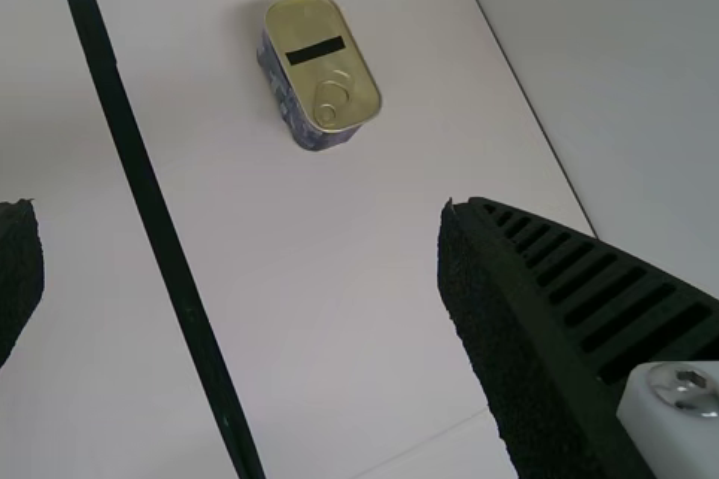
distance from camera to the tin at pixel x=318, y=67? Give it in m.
0.392 m

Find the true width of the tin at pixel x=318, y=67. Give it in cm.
6.5 cm

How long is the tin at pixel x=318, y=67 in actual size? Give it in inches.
4.1 in

